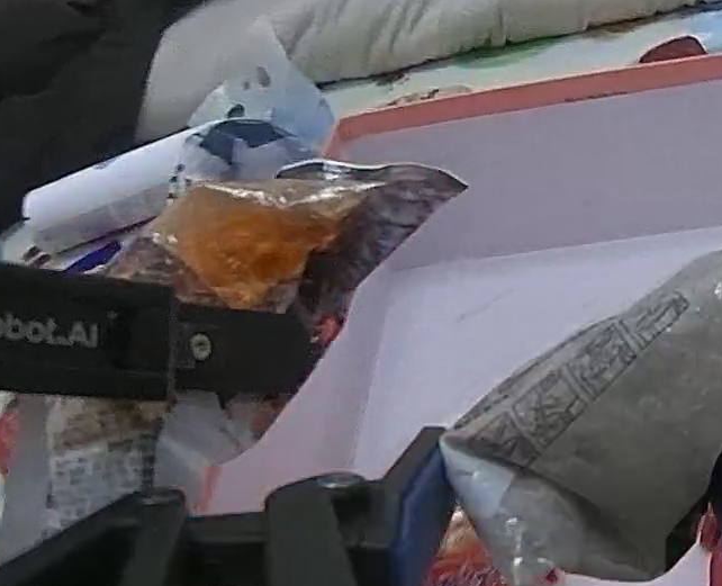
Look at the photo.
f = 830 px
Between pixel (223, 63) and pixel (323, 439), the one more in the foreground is pixel (323, 439).
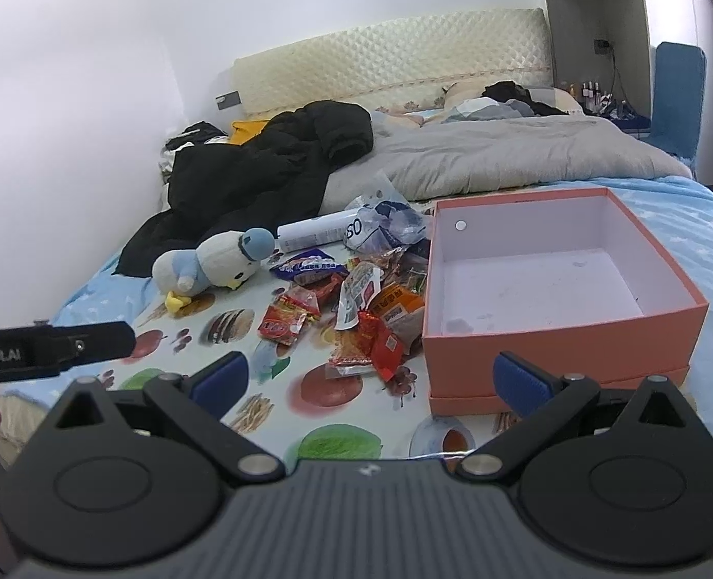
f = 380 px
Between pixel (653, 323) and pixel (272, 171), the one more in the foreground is pixel (653, 323).
